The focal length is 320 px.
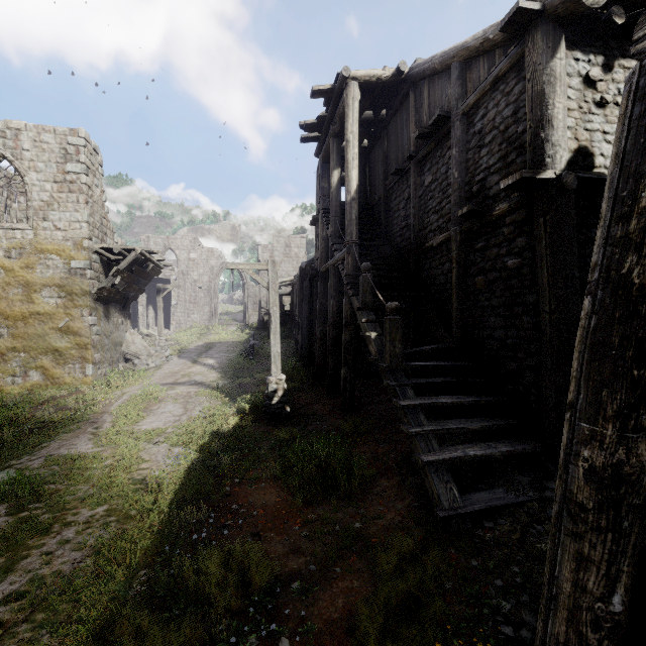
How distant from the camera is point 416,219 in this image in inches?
399

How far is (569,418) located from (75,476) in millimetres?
7842

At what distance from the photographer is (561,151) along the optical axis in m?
5.30

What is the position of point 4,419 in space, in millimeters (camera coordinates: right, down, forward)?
(-9752, 2952, 9891)

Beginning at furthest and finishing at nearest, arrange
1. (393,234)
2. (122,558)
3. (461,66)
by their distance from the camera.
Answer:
(393,234)
(461,66)
(122,558)

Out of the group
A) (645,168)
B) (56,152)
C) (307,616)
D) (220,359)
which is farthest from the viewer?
(220,359)

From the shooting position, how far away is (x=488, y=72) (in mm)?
7055

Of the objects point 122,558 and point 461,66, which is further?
point 461,66

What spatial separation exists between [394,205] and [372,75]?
13.3ft

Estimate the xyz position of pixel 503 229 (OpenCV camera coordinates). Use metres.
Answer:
(3.60, -1.87, 6.46)

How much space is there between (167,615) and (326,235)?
43.5 ft

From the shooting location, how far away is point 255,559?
3.98 meters

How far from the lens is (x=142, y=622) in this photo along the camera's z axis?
3205 mm

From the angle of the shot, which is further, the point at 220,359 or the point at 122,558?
the point at 220,359

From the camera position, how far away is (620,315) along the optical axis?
6.82 feet

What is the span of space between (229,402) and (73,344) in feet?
27.1

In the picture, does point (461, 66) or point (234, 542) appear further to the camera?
point (461, 66)

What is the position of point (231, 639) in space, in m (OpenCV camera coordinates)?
(-0.86, 2.98, 3.04)

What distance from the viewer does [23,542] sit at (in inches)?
176

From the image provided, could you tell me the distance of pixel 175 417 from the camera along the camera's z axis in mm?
9625

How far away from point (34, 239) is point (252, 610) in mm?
16858

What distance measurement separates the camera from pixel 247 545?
4195 millimetres

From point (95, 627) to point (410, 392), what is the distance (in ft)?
17.6
